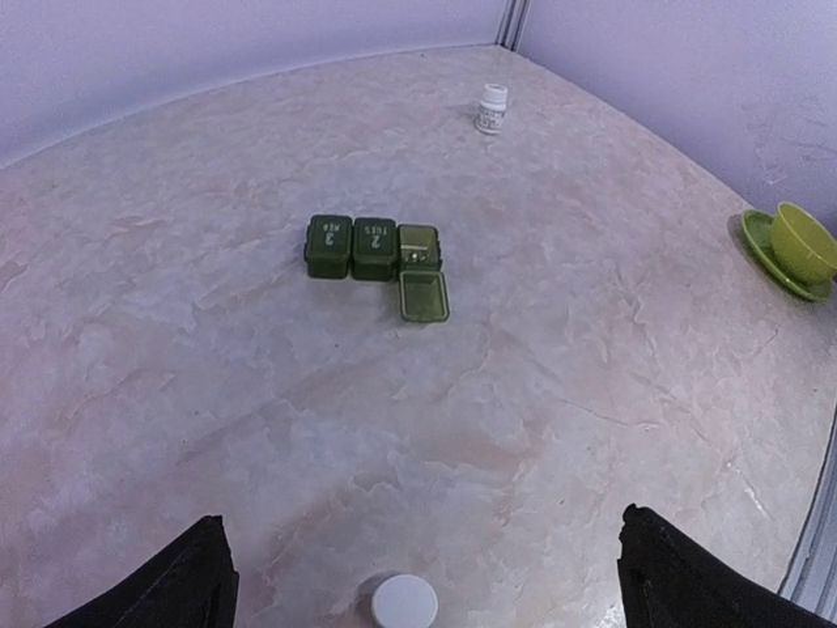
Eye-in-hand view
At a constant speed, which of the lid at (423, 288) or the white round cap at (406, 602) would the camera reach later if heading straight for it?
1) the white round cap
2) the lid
2

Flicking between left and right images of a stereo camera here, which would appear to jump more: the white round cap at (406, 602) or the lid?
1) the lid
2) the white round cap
2

